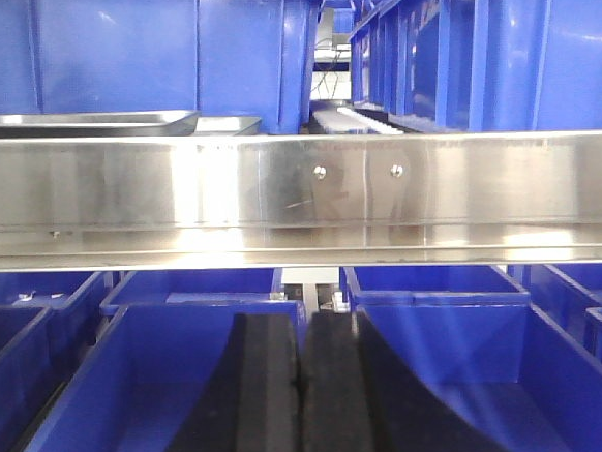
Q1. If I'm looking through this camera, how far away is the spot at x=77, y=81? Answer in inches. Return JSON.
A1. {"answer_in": 23.0}

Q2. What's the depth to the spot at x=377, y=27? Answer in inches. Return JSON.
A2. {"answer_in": 43.2}

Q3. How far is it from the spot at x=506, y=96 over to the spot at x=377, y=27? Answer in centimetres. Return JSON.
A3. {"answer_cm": 75.5}

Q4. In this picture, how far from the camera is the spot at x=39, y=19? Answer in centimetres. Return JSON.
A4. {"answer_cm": 56.1}

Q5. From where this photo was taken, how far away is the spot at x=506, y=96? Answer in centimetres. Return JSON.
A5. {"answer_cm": 41.4}

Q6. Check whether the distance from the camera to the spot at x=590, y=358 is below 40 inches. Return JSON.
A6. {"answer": true}

